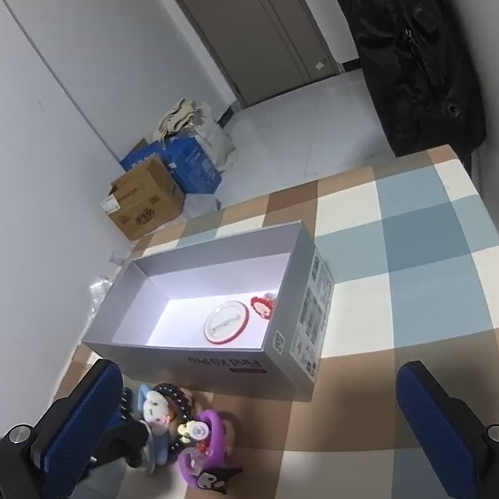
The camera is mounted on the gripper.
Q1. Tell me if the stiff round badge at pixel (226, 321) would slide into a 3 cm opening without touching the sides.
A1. no

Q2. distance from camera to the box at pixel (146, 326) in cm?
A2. 30.6 cm

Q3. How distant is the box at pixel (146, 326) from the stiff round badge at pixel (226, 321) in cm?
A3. 9.3 cm

